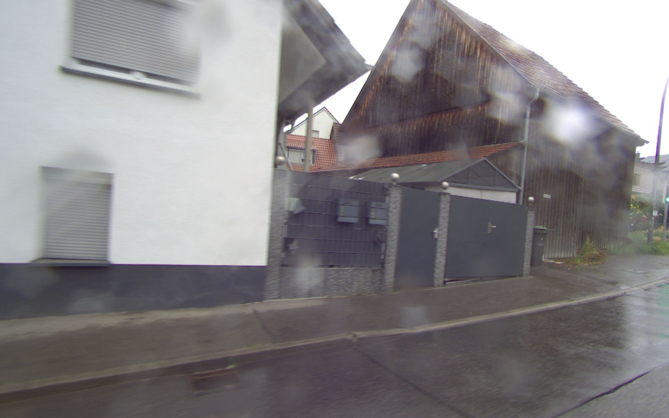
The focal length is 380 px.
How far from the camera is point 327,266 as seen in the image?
244 inches

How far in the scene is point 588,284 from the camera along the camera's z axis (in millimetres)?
8053

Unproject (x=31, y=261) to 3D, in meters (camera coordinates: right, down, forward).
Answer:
(-3.56, 0.59, 4.48)

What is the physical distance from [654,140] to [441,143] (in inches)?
399

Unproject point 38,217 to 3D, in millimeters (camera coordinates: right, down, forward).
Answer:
(-3626, 106, 4684)

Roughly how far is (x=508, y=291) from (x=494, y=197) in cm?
230

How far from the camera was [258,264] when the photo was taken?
5.45m

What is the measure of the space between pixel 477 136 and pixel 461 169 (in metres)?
5.03

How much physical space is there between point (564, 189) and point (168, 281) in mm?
13113

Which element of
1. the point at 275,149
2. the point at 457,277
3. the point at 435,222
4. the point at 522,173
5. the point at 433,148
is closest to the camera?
the point at 275,149

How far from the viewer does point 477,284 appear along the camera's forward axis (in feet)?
24.9

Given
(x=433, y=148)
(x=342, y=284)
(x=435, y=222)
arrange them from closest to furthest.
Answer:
(x=342, y=284) → (x=435, y=222) → (x=433, y=148)

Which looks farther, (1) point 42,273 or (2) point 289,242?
(2) point 289,242

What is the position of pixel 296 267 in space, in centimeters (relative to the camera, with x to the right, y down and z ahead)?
(-60, 89, 594)

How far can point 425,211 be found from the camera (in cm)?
722

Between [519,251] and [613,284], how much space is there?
2069mm

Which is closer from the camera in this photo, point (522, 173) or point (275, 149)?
point (275, 149)

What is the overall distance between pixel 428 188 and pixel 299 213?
3.17 metres

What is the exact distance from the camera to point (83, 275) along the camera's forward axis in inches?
184

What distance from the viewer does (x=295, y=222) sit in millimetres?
5899

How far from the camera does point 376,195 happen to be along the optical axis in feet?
21.7

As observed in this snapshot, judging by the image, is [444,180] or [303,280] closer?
[303,280]

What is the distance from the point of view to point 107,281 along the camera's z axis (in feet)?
15.6
